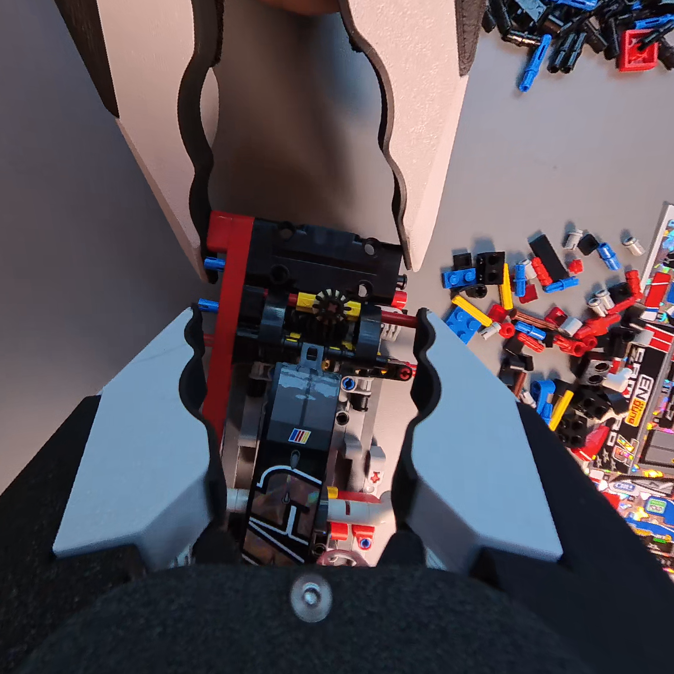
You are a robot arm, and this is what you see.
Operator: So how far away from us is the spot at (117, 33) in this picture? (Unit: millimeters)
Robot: 94
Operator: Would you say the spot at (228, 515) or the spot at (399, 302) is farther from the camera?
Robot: spot at (399, 302)
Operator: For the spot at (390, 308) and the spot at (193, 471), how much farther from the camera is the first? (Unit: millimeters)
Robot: 79
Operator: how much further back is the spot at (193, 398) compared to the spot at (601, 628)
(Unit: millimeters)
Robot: 42
